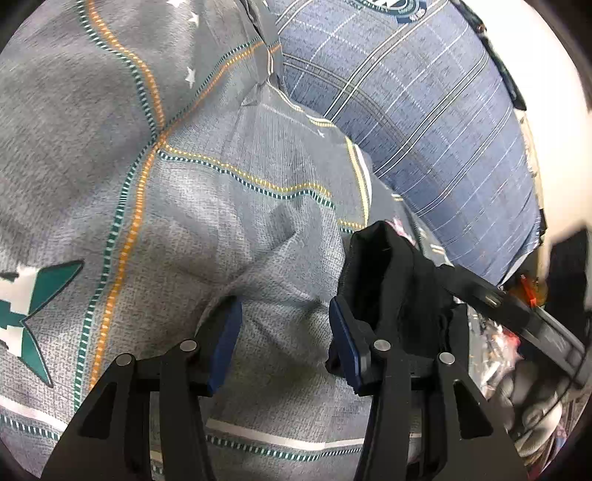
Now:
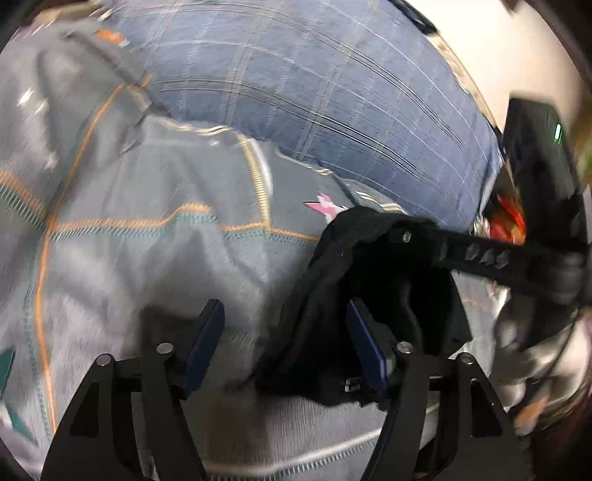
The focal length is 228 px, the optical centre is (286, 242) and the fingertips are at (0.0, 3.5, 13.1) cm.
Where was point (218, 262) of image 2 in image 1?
[332, 248]
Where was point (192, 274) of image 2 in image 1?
[310, 250]
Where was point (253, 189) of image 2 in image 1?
[357, 194]
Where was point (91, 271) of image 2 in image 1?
[207, 207]
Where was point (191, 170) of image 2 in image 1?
[308, 151]
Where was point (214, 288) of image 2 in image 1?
[327, 270]
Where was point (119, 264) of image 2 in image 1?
[240, 212]
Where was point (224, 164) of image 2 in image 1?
[331, 159]
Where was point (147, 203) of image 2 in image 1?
[267, 165]
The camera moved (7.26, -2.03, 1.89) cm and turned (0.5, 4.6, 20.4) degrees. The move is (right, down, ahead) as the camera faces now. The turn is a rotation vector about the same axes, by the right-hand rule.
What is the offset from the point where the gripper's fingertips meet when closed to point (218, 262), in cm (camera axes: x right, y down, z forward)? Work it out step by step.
Match in image 1: (332, 248)
Lens distortion: small
Corrected for the turn = (332, 248) rotated by (-0.5, -4.6, -20.4) degrees = (313, 237)
Shift in x = 313 - 218 = 95 px
Pixels from centre = 313 - 286 = 27 px
Depth = (focal length × move right - pixels from centre × move ahead) / shift = (228 × 7.26 - 27 × 1.89) / 95 = (1655.28 - 51.03) / 95 = 1604.25 / 95 = 16.9 cm
Right of the camera ≈ -5.2 cm
Down from the camera ≈ 1.6 cm
From the fingertips = (right, down, depth) - fingertips = (-5.2, 1.6, 16.9) - (0.0, 3.5, 13.1) = (-5.2, -1.9, 3.8) cm
Between the fingers? no
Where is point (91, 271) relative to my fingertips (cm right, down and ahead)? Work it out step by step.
Match in image 1: (207, 207)
Lens distortion: too large to triangulate
Depth by eye ≈ 11.9 cm
Right of the camera ≈ -14.0 cm
Down from the camera ≈ 2.1 cm
From the fingertips = (right, down, depth) - fingertips = (-14.0, 2.1, 11.9) - (0.0, 3.5, 13.1) = (-14.0, -1.4, -1.2) cm
Between the fingers? no
